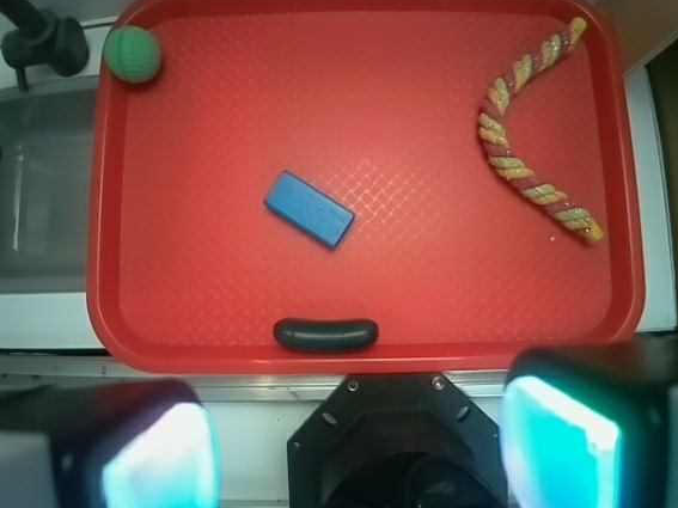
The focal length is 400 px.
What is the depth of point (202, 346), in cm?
28.9
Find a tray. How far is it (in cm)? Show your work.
Position in the image: (343, 84)
Endpoints: (92, 180), (633, 172)
Span in the image = sqrt((633 - 92)^2 + (180 - 172)^2) = 541 px
Real span ≈ 40.9 cm
Distance = focal length * real span / span in the image = 400 * 40.9 / 541 = 30.2 cm
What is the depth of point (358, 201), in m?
0.301
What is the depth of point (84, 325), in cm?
29.9
